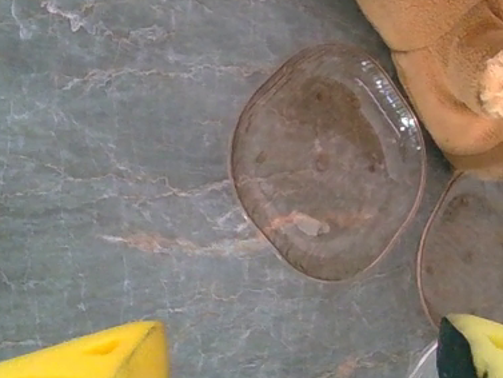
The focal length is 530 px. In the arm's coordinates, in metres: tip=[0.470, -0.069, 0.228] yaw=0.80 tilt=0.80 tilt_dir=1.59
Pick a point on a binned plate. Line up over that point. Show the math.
Binned plate: at (327, 144)
Going straight down, the gripper lands at: (68, 250)
Error right in the picture ≈ 0.163 m
Error up in the picture ≈ 0.059 m
Picture right, in the arm's axes = (cos(yaw), sin(yaw)) = (cos(0.80), sin(0.80)) = (0.697, 0.717)
Picture up, in the arm's axes = (-sin(yaw), cos(yaw)) = (-0.717, 0.697)
Move = error right * picture right + error up * picture up = 0.163 * (0.697, 0.717) + 0.059 * (-0.717, 0.697) = (0.071, 0.158) m
Goal = tip + move = (0.470, -0.069) + (0.071, 0.158) = (0.541, 0.089) m
Distance to move = sqrt(0.071^2 + 0.158^2) = 0.173 m
Lined up already (within 0.02 m)? 0.173 >= 0.02, so no
